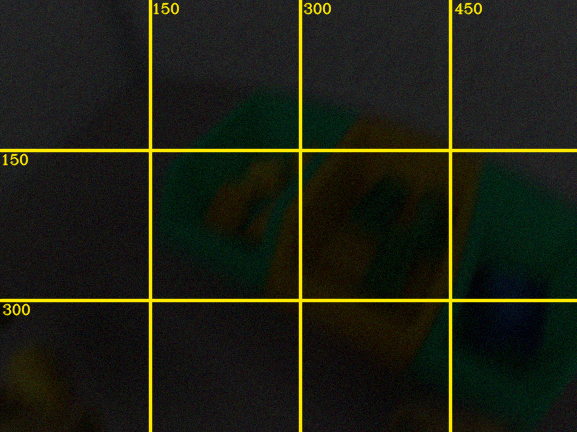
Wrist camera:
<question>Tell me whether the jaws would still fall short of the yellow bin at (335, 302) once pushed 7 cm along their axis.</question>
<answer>Yes.</answer>
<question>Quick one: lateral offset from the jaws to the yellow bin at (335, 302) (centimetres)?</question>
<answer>5.7 cm right.</answer>
